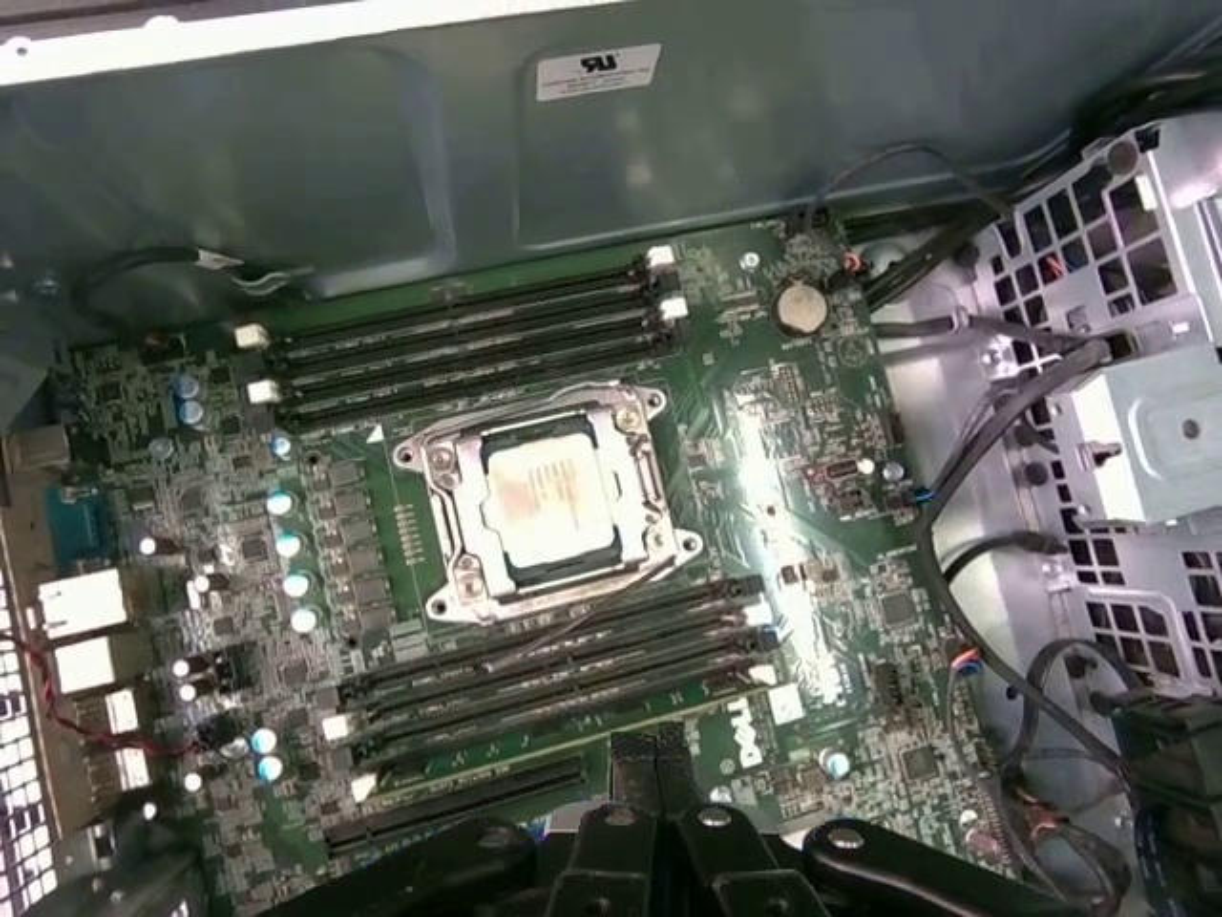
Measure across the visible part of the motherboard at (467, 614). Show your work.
Physical size: about 29.5 cm
Opposite edges: (59, 683), (909, 541)
Apparent size = sqrt((909 - 59)^2 + (683 - 541)^2) = 862 px
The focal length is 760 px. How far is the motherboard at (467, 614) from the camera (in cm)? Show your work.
Distance from the camera = focal length * physical size / apparent size = 760 * 29.5 / 862 = 26.0 cm
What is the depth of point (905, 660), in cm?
29.2
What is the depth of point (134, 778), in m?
0.237
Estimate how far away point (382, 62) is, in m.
0.164
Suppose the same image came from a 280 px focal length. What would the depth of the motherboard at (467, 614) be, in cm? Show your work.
Distance from the camera = focal length * physical size / apparent size = 280 * 29.5 / 862 = 9.6 cm
